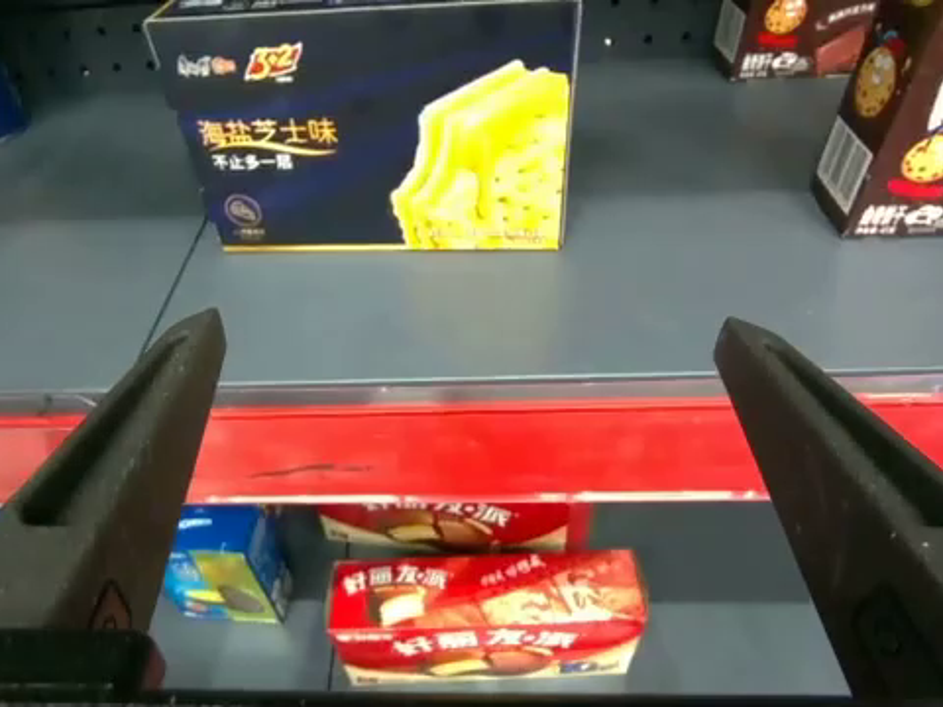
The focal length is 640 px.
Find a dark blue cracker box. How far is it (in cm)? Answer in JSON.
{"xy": [374, 110], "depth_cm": 25.1}
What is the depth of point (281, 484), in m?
0.25
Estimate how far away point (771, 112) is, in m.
0.36
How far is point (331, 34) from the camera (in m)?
0.23
